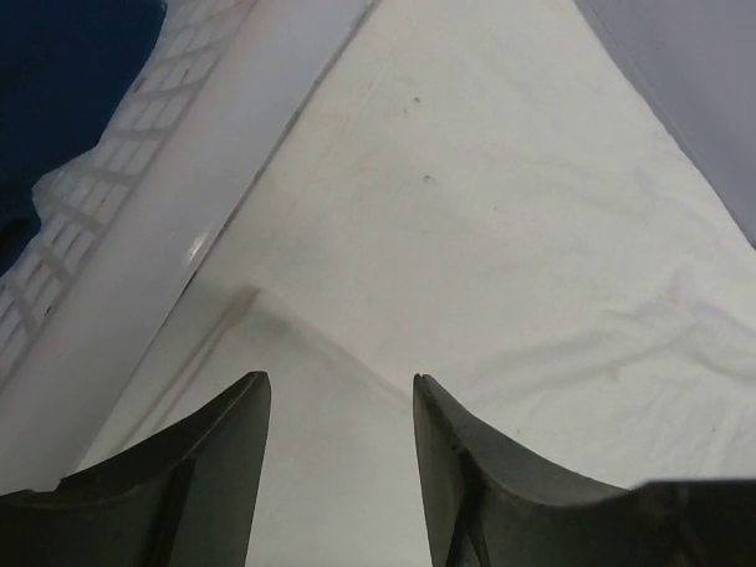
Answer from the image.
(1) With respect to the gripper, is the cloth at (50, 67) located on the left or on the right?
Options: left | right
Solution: left
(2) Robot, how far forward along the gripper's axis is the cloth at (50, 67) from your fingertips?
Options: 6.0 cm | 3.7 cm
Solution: 3.7 cm
